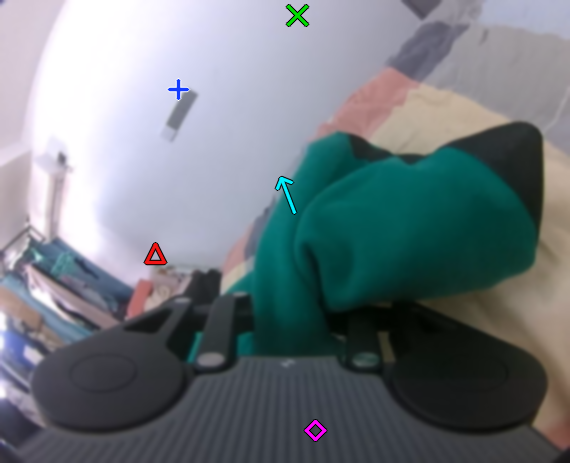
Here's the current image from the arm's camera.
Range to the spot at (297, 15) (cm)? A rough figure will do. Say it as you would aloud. one hundred ten centimetres
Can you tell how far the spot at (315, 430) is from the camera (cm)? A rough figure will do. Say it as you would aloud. four centimetres
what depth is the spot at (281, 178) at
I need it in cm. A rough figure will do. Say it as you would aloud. one hundred sixty-four centimetres
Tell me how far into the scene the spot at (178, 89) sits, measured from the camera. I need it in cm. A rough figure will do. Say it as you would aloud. one hundred thirty-three centimetres
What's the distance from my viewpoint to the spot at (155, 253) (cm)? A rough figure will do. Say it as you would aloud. one hundred ninety-seven centimetres
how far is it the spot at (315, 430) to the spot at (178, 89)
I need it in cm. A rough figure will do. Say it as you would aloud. one hundred sixty-nine centimetres
